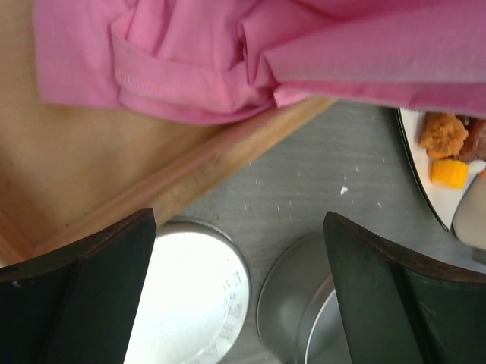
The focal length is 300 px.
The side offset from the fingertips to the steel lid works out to 0.033 metres to the left.
